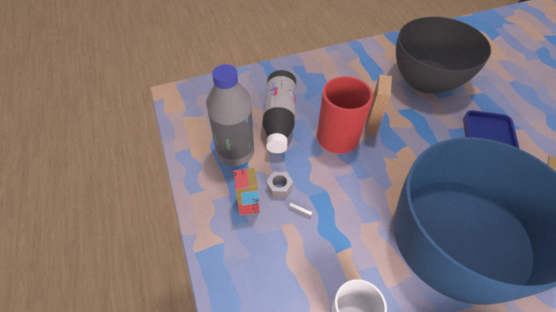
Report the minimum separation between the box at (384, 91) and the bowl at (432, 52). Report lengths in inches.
2.7
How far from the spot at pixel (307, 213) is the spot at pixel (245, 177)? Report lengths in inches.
4.0
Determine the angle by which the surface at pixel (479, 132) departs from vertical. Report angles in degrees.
90
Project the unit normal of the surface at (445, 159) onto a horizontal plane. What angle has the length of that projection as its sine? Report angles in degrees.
85
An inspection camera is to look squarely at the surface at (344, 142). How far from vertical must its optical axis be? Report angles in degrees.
89
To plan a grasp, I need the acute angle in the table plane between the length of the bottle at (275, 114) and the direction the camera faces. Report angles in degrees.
2
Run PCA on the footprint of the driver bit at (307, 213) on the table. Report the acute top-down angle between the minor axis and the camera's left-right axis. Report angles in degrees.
64
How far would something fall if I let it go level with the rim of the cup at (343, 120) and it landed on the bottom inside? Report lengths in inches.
3.5
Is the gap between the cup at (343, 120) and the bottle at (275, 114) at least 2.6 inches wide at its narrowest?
Nope
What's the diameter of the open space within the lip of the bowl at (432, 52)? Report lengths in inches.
5.4
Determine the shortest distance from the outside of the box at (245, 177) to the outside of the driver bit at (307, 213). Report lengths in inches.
1.6
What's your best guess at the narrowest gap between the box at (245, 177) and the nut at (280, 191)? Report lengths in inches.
0.7
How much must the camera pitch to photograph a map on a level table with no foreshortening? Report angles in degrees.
37
